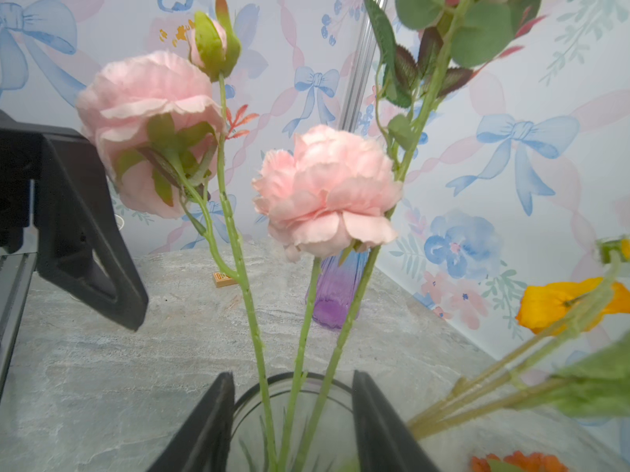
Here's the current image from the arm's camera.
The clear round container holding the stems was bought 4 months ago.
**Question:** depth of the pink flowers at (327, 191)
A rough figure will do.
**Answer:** 12 cm

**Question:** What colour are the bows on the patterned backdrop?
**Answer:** The bows are light blue.

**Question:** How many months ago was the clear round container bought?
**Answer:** 4 months ago.

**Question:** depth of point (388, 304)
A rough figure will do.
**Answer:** 62 cm

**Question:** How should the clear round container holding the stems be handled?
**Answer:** Gently, keeping it upright.

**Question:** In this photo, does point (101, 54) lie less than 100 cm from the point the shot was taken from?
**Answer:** Yes

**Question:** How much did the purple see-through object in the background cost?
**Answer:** Can't tell from the photo.

